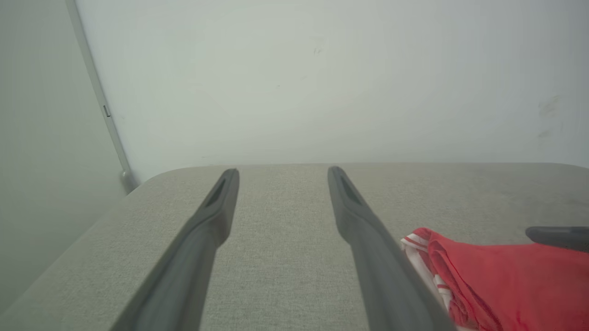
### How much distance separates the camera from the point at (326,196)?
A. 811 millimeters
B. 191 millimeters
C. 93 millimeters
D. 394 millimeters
D

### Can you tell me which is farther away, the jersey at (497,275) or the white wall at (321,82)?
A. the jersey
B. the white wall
B

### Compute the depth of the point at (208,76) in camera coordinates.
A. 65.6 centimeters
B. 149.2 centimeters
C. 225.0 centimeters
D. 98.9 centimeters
A

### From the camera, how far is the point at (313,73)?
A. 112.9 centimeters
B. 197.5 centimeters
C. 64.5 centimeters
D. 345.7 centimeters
C

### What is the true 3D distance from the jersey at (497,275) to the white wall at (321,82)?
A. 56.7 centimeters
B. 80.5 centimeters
A

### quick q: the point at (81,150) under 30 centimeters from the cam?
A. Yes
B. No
B

